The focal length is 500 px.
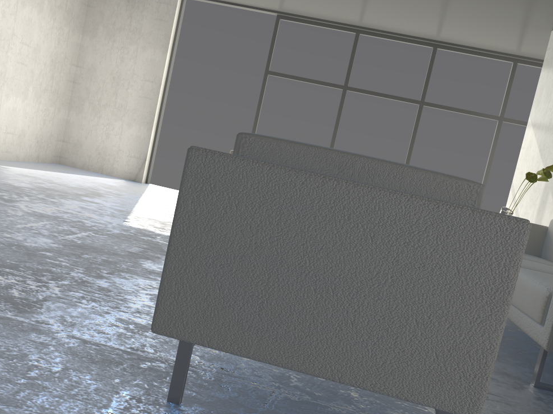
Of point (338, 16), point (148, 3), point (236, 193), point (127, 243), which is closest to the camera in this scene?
point (236, 193)

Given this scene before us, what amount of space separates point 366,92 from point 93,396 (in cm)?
568

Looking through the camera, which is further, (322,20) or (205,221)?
(322,20)

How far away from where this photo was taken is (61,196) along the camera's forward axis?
395cm

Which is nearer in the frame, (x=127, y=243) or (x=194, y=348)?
(x=194, y=348)

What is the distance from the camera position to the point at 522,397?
5.62 ft

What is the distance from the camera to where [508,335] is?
2574 mm

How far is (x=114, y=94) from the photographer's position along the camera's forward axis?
6536 mm

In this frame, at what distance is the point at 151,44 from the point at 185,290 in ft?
19.5

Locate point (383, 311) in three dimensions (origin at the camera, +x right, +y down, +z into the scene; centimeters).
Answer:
(23, 22, 107)

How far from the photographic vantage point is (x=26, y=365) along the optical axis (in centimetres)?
119

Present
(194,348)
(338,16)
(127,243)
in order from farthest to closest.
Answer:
(338,16) > (127,243) > (194,348)

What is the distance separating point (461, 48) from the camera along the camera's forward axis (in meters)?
6.07

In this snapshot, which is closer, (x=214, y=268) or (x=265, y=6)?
(x=214, y=268)

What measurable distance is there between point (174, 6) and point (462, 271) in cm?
620

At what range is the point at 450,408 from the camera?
106 cm

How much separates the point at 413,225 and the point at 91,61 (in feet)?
21.1

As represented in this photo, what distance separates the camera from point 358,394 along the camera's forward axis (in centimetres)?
144

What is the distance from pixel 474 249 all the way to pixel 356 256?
0.79ft

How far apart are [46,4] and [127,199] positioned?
2.80 metres

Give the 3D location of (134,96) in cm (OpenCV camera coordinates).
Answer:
(-184, -144, 650)

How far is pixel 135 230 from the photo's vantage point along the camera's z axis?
126 inches

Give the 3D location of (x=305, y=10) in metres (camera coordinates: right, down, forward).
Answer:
(0.35, -2.37, 6.04)
